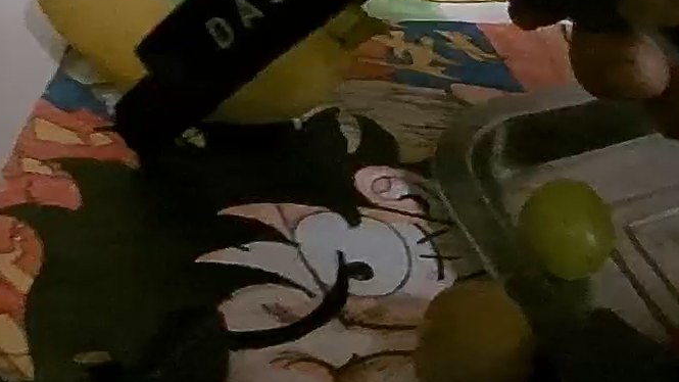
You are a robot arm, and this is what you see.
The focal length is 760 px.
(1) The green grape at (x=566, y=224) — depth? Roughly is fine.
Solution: 19 centimeters.
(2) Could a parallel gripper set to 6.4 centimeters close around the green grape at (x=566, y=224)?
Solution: Yes.
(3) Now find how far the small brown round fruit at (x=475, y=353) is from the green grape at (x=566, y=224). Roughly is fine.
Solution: 5 centimeters.
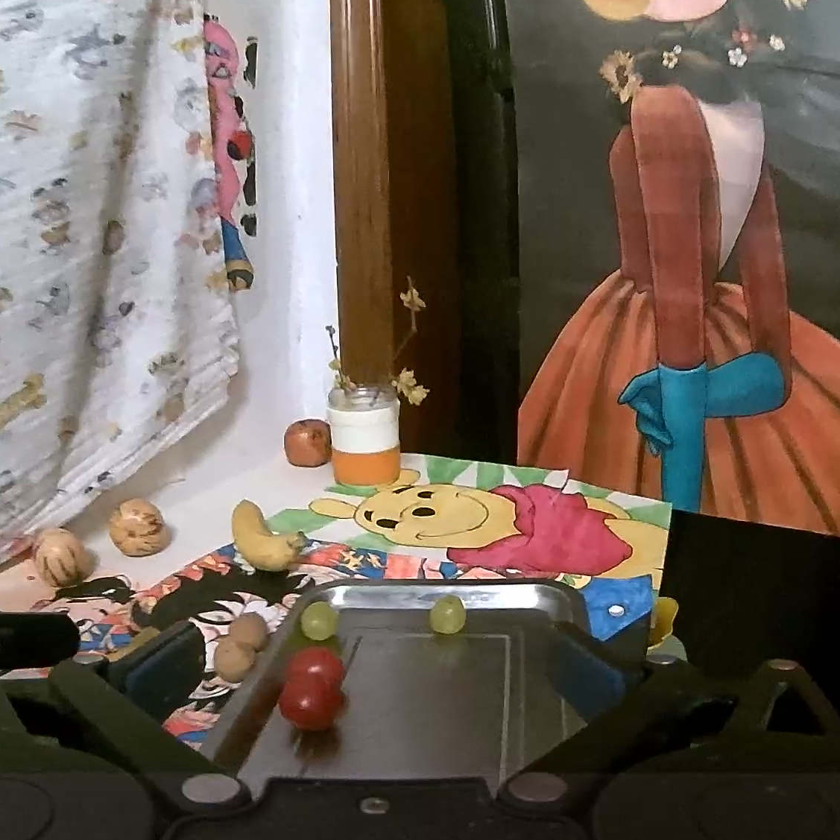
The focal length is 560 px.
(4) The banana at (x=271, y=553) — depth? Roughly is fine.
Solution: 44 centimeters.
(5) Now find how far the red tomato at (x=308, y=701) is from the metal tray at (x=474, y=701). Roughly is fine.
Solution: 9 centimeters.
